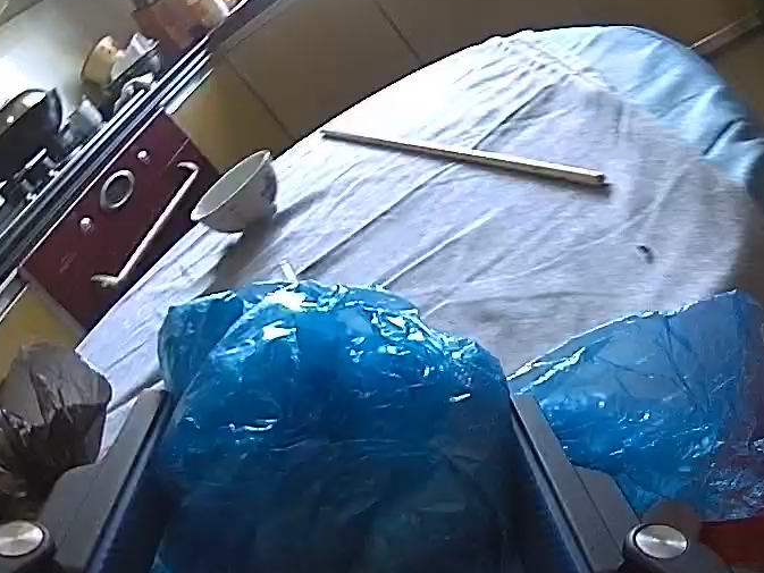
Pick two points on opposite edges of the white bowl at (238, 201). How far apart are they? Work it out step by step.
Real size ≈ 9.8 cm
Opposite edges: (206, 225), (275, 173)
Size in pixels = √((275 - 206)² + (225 - 173)²) = 86 px
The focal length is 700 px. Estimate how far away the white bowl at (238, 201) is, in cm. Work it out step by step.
Distance = focal length · real size / size in pixels = 700 · 9.8 / 86 = 79.8 cm
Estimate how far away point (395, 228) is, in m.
0.572
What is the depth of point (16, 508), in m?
0.166
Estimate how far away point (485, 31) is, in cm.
162.1
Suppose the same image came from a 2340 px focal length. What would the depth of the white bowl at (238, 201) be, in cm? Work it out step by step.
Distance = focal length · real size / size in pixels = 2340 · 9.8 / 86 = 266.7 cm
